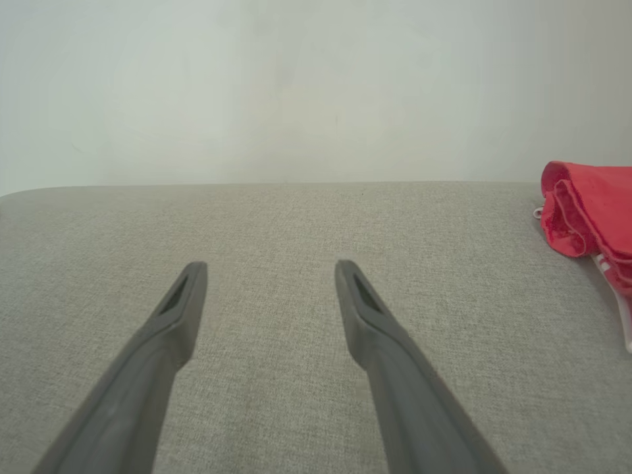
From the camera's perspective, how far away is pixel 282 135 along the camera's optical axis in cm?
50.2

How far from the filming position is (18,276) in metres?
0.236

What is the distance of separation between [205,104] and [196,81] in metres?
0.035

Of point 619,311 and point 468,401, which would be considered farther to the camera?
point 619,311

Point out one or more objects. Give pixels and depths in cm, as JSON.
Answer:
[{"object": "plain pale wall", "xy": [283, 85], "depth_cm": 46.2}]

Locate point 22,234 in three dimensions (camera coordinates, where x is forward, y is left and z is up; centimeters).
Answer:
(30.3, 30.7, 0.3)

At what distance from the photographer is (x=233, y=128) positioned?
509 millimetres

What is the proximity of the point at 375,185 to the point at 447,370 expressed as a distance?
230mm

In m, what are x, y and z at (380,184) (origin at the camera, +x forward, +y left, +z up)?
(0.357, -0.069, 0.058)

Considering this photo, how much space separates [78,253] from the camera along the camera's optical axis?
25.8cm

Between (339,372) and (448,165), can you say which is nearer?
(339,372)

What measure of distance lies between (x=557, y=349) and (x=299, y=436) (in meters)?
0.128

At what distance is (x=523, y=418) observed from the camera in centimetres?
13.7

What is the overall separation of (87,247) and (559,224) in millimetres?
367

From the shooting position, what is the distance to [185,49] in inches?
17.98

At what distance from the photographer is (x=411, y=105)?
0.449m

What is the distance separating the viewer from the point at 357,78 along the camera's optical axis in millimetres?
442

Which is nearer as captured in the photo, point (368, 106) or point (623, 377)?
point (623, 377)
